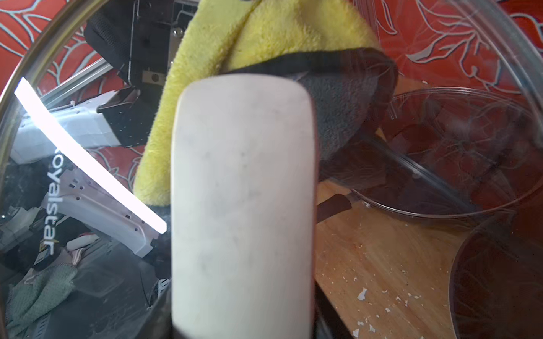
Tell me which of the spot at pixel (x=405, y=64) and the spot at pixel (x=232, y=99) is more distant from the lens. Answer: the spot at pixel (x=405, y=64)
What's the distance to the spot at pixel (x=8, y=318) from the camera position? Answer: 12.9 cm
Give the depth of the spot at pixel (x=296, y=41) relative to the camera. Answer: 13.5 cm
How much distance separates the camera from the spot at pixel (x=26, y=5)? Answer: 46.7 cm
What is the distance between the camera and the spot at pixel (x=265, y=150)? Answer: 6.9 cm
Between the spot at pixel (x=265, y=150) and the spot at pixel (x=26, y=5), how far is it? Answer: 73.6 cm
